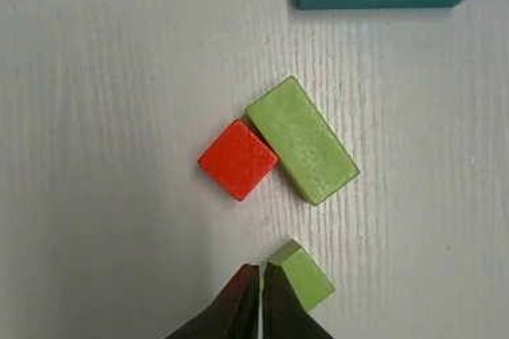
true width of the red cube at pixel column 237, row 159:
0.024 m
